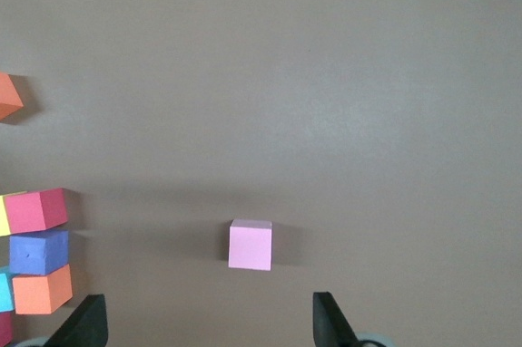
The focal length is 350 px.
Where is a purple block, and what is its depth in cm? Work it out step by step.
Pixel: (38, 253)
Edges: (38, 232), (38, 274)
Size in pixels = 274 − 232 = 42 px
Actual size ≈ 6.5 cm
Depth = focal length × actual size ÷ size in pixels = 350 × 6.5 ÷ 42 = 54.2 cm
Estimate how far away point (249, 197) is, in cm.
55.4
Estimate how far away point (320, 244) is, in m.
0.544
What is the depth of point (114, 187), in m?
0.579
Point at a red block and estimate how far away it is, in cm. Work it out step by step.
Pixel: (38, 210)
Edges: (33, 192), (39, 230)
Size in pixels = √((39 − 33)² + (230 − 192)²) = 38 px
Actual size ≈ 5.8 cm
Depth = focal length × actual size ÷ size in pixels = 350 × 5.8 ÷ 38 = 53.4 cm
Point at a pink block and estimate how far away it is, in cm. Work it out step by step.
Pixel: (251, 236)
Edges: (230, 244), (271, 245)
Size in pixels = √((271 − 230)² + (245 − 244)²) = 41 px
Actual size ≈ 5.8 cm
Depth = focal length × actual size ÷ size in pixels = 350 × 5.8 ÷ 41 = 49.5 cm
